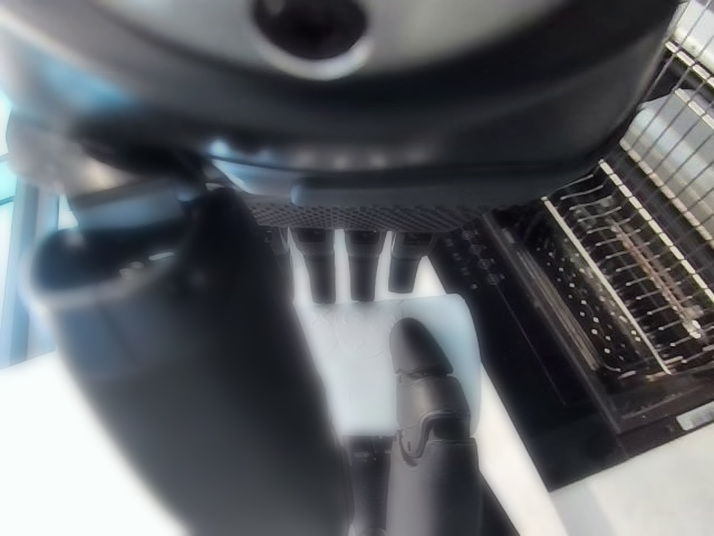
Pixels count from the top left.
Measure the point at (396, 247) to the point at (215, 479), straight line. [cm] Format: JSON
{"estimate_cm": 10.6}
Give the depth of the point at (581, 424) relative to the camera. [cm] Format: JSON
{"estimate_cm": 35.4}
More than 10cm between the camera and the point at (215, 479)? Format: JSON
{"estimate": false}
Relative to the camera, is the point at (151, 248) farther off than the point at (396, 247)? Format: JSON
{"estimate": false}
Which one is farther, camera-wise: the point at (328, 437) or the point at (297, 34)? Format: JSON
{"estimate": "point at (328, 437)"}
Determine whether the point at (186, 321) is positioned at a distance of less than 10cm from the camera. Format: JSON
{"estimate": true}
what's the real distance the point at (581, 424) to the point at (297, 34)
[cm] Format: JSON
{"estimate_cm": 43.8}
